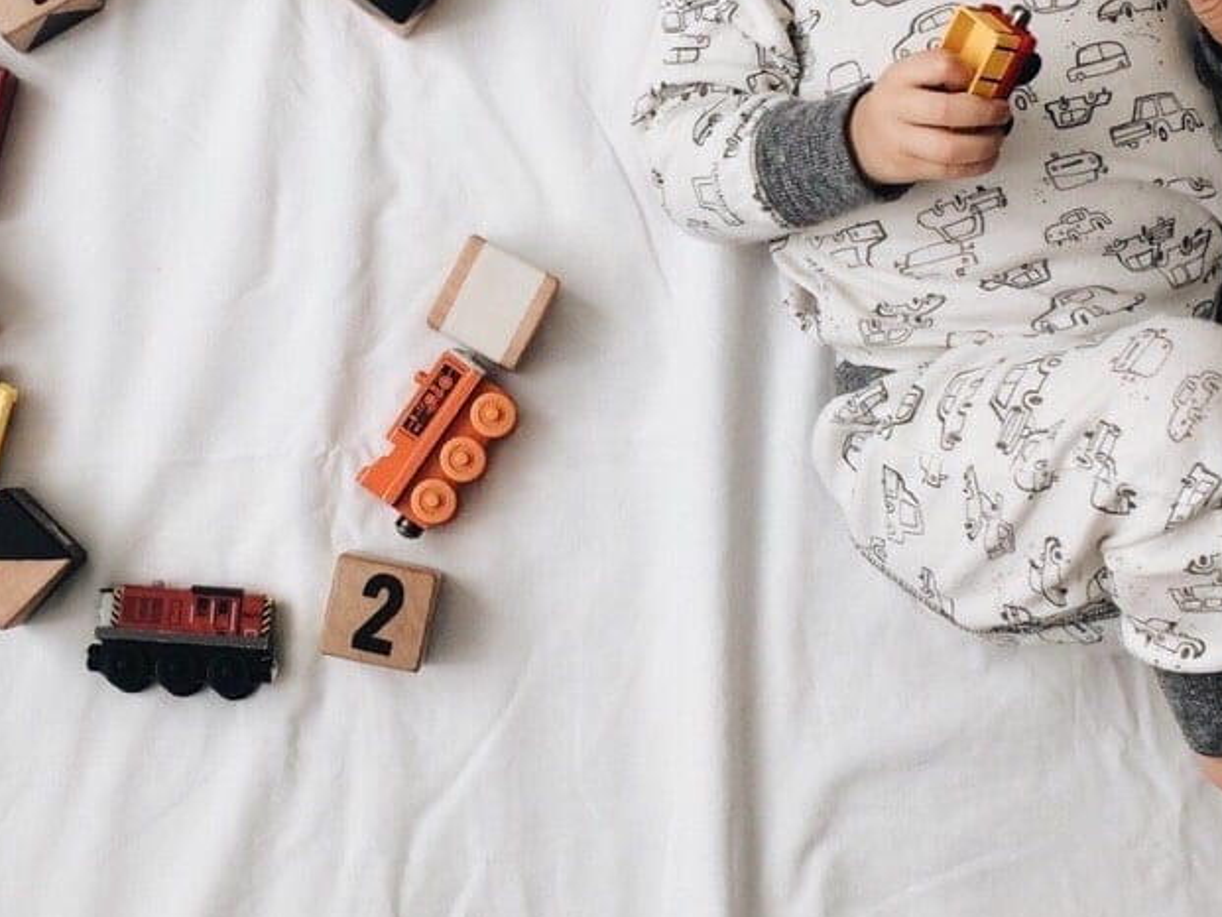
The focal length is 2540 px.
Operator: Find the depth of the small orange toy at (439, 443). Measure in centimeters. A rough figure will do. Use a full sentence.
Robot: The small orange toy at (439, 443) lies at roughly 96 centimeters from the camera.
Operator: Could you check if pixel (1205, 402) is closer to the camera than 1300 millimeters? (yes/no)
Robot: Yes
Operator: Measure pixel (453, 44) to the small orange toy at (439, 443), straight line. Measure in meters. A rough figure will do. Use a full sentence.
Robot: Taking depth into account, pixel (453, 44) and the small orange toy at (439, 443) are 0.16 meters apart.
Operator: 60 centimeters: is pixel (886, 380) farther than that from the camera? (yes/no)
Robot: Yes
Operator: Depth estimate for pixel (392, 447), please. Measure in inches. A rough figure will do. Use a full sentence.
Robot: From the lens, pixel (392, 447) is about 38 inches away.
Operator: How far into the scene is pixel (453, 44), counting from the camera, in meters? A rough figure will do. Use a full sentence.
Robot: The distance from the camera to pixel (453, 44) is 0.99 meters.
